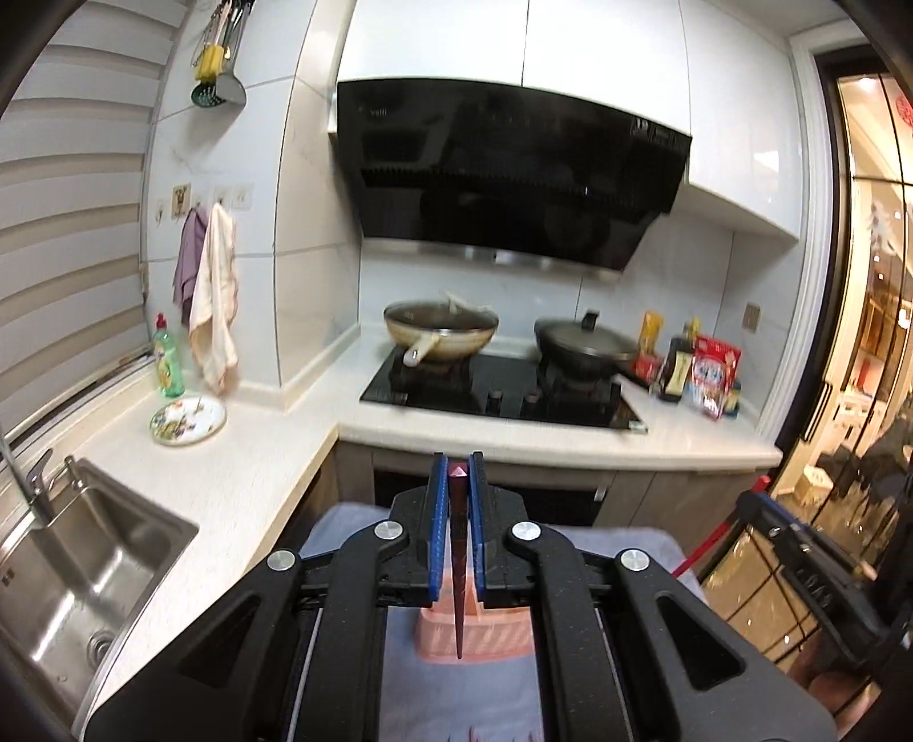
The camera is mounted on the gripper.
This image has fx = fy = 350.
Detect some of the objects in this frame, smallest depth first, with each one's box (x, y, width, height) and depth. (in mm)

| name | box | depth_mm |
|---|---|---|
| pink plastic basket | [415, 570, 118, 94] | 314 |
| white floral plate | [150, 396, 77, 50] | 624 |
| white towel | [189, 203, 49, 191] | 628 |
| green dish soap bottle | [152, 313, 33, 85] | 681 |
| black range hood | [337, 78, 355, 193] | 763 |
| black wok with lid | [535, 310, 103, 69] | 857 |
| red seasoning bag | [683, 336, 58, 83] | 949 |
| dark sauce bottle | [656, 317, 44, 87] | 992 |
| black gas stove | [361, 349, 286, 84] | 1018 |

